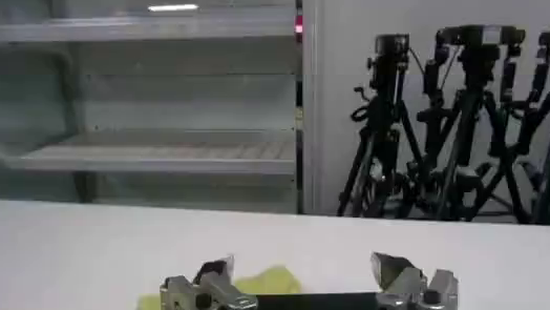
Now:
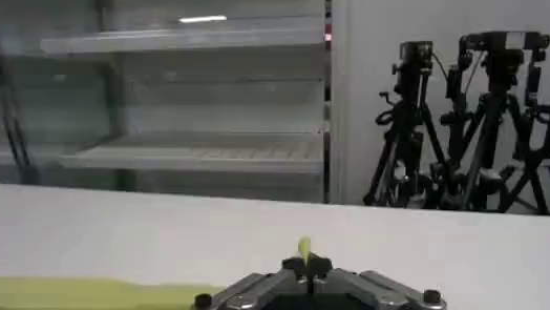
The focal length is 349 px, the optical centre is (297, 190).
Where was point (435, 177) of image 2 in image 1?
[411, 175]
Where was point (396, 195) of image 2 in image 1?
[372, 195]
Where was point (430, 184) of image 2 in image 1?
[407, 182]
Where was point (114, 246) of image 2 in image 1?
[46, 272]
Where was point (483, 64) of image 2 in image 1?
[459, 59]
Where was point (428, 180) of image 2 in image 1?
[405, 178]
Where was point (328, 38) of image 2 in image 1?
[298, 30]
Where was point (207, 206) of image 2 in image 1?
[163, 218]
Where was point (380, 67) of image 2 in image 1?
[354, 62]
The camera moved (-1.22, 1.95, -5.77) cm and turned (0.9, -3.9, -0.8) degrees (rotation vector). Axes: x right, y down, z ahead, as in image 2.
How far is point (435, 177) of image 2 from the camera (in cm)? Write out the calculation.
Same point in image 1: (411, 175)
Lens distortion: small
With the camera's turn undone = (411, 175) rotated by (-0.9, 3.9, 0.8) degrees = (438, 182)
Parallax in y = 182 - 177 = 5 px, too small to triangulate
Estimated depth: about 111.8 cm
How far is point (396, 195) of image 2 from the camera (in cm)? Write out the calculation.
Same point in image 1: (372, 195)
Lens distortion: small
With the camera's turn undone = (372, 195) rotated by (-0.9, 3.9, 0.8) degrees = (397, 202)
Parallax in y = 202 - 195 = 7 px, too small to triangulate
Estimated depth: about 109.7 cm
